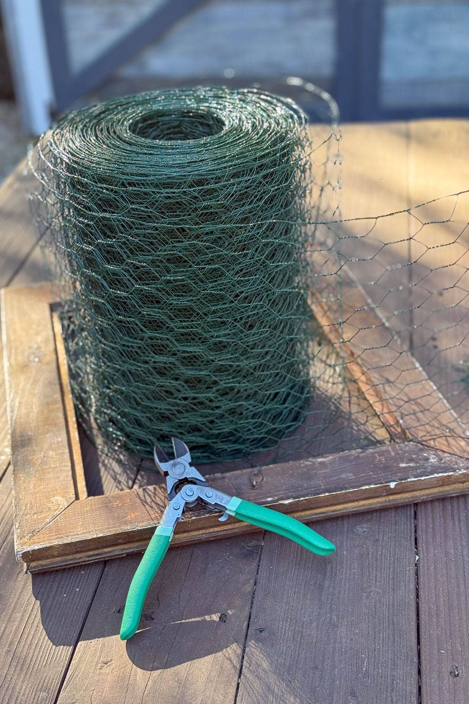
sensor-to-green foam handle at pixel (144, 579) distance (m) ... 0.761
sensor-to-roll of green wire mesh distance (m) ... 0.817
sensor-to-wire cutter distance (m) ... 0.794
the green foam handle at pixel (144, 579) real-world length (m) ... 0.089
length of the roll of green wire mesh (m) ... 0.302
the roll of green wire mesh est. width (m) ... 0.203
